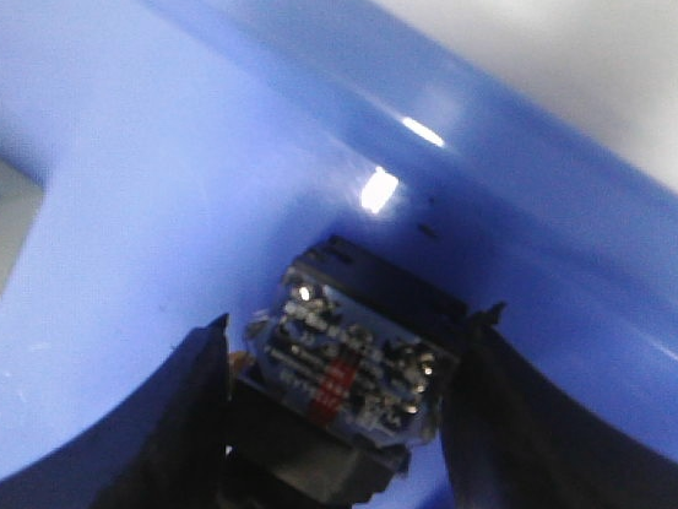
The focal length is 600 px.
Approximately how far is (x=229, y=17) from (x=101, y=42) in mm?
49

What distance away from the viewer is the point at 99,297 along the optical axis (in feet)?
0.494

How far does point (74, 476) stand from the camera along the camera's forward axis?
0.233 feet

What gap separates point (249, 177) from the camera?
13.4 centimetres

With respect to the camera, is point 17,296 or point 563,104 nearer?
point 563,104

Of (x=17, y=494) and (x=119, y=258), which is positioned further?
(x=119, y=258)

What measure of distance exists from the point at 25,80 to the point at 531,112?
0.115 metres

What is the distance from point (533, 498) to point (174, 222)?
0.097 m

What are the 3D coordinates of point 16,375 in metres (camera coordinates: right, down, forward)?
(-0.086, 0.032, 0.162)

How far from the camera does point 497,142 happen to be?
0.314ft

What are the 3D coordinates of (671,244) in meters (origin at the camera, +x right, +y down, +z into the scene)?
(0.053, -0.002, 0.098)

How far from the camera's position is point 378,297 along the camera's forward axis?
0.353ft

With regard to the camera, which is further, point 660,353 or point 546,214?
point 660,353

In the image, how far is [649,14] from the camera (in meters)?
0.113

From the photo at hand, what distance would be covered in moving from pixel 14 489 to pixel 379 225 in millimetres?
82

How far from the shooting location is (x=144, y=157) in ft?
0.455

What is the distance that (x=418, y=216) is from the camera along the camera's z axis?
5.02 inches

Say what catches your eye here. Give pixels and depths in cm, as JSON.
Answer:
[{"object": "blue tray", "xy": [189, 146], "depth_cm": 13.5}, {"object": "button", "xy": [356, 366], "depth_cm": 10.5}]
